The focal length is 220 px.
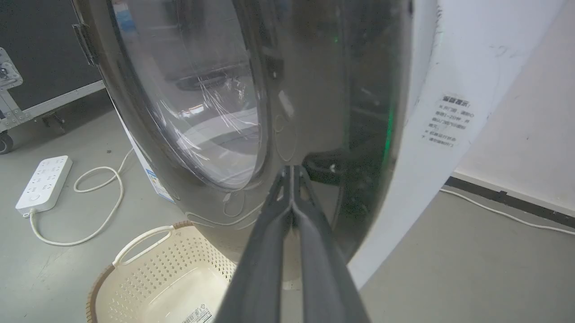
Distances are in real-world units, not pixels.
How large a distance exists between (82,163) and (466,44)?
111.5 cm

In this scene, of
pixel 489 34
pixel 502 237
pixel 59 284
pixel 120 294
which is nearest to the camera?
pixel 489 34

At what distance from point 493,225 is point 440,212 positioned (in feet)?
0.552

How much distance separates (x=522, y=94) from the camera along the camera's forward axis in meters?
0.557

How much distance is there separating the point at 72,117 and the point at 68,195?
58.7cm

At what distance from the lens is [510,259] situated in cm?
59.1

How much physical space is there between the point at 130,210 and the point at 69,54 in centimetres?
70.2

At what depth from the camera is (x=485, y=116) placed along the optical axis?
7.07 inches

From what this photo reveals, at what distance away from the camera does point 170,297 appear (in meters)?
0.482

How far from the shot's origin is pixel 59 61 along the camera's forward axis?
0.792 m

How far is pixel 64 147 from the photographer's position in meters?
0.872

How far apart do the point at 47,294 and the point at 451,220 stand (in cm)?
111.7

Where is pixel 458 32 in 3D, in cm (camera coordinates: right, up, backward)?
(13.2, 9.6, -16.0)

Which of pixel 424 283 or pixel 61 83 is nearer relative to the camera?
pixel 424 283

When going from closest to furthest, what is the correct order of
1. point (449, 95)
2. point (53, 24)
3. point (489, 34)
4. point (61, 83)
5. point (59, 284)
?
point (489, 34) < point (449, 95) < point (59, 284) < point (53, 24) < point (61, 83)

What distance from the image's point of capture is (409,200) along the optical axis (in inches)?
10.40

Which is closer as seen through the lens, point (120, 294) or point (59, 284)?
point (120, 294)

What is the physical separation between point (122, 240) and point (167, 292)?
21.5cm

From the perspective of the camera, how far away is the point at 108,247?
1.847ft

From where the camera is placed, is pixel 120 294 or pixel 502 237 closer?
pixel 120 294

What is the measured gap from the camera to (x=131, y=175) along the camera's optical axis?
0.765 metres

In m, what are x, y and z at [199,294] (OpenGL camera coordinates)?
(-0.195, -0.310, -0.492)

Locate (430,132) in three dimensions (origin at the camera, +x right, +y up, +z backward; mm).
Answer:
(140, 26, -209)
